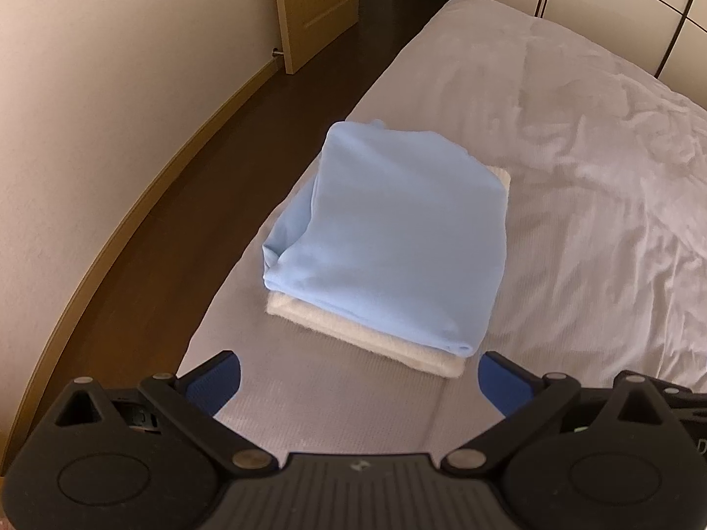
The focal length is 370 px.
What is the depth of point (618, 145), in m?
0.532
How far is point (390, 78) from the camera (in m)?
0.653
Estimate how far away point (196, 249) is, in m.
1.162
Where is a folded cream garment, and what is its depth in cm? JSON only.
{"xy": [408, 352], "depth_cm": 36.2}
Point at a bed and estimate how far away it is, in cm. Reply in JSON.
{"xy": [589, 158], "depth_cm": 52.2}
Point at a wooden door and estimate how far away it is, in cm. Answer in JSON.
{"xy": [315, 1], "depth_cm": 147.9}
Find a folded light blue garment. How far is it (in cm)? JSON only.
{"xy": [394, 242], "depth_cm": 34.6}
